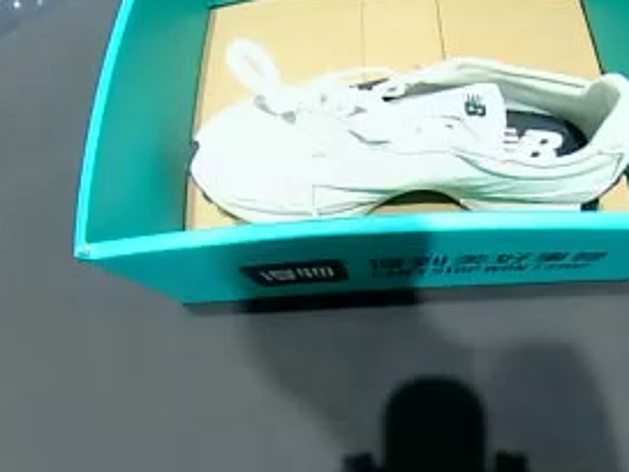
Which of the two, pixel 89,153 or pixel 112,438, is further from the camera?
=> That's pixel 112,438.
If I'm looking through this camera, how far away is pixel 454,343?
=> It's roughly 0.325 m from the lens.
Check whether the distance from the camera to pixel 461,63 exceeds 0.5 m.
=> nope
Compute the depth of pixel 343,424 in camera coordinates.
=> About 0.321 m.
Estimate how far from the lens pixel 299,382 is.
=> It's roughly 0.334 m from the lens.
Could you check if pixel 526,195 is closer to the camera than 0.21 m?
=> nope
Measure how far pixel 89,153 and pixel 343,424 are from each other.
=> Straight line: 0.240 m.
